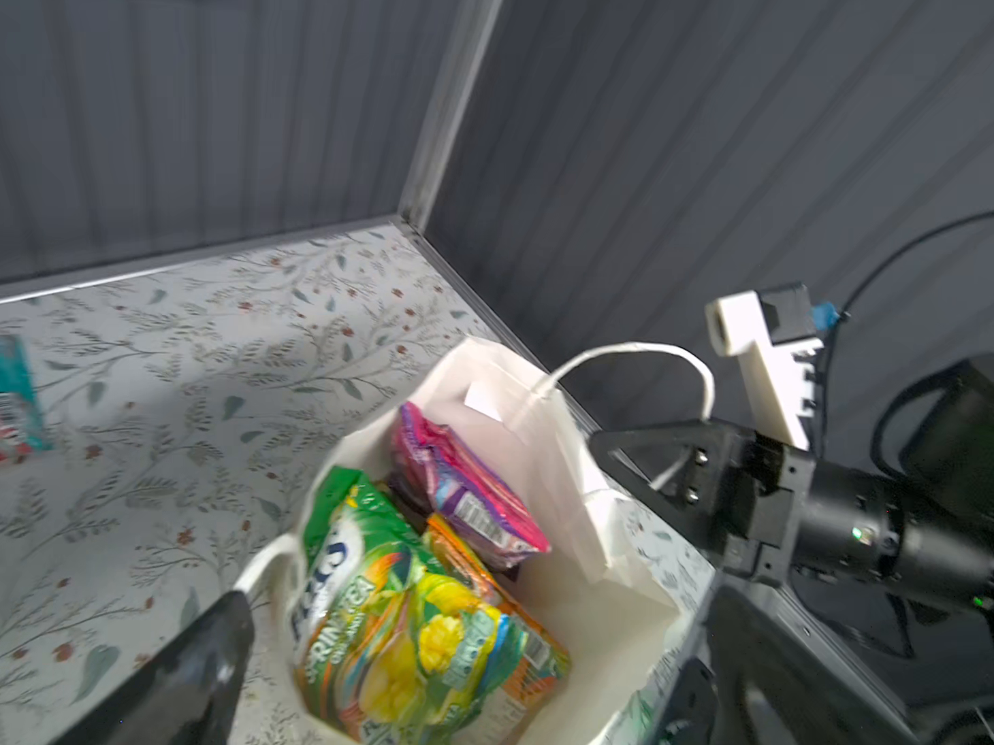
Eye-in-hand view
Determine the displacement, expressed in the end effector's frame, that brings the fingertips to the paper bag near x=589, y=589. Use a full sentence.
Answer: Move the gripper 7.5 centimetres to the right, 17.5 centimetres down and 14.1 centimetres forward.
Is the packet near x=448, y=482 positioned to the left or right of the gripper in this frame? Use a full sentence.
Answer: Relative to the end effector, the packet near x=448, y=482 falls on the left.
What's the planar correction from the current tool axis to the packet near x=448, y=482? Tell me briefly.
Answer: It's 1.6 centimetres to the left and 10.9 centimetres down.
